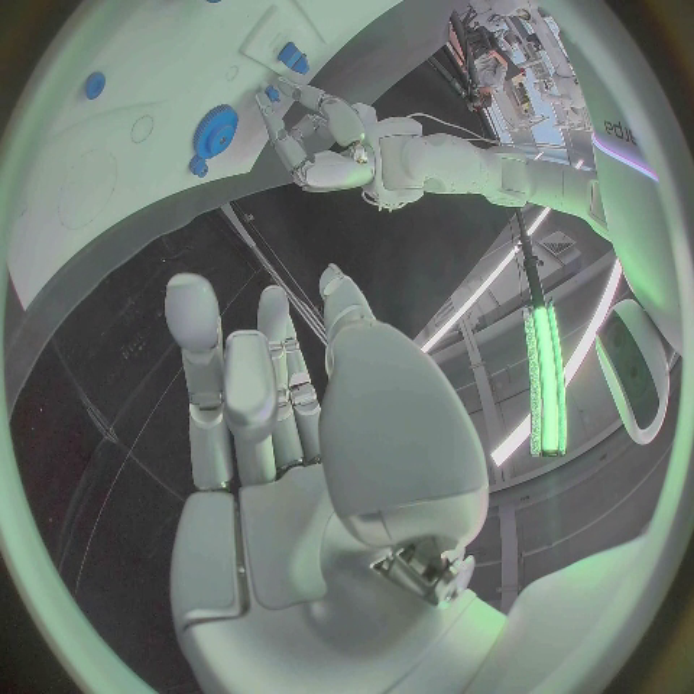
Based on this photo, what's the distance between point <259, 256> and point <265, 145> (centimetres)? Approximately 62.0 cm.
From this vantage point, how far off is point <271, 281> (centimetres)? The depth is 90.1 cm.
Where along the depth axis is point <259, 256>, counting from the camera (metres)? I'd estimate 0.843 m.
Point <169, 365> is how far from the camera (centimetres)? 53.0 cm from the camera.
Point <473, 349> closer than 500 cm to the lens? yes
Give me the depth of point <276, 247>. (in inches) I'd say 36.0 in.
